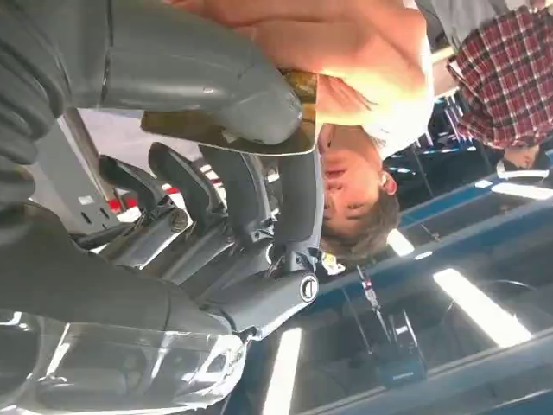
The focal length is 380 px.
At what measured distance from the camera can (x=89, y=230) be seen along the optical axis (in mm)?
1271

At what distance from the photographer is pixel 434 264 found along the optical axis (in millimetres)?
4228

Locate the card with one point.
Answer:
(224,135)

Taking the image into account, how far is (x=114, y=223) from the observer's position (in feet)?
4.553

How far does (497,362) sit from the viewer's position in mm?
2166

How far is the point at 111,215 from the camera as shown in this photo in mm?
1390

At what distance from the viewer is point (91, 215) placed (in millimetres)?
1314

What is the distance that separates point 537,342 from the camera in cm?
209.3

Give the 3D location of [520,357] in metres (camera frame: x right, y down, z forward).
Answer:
(1.443, 0.888, 2.131)

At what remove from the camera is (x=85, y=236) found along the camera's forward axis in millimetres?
1247
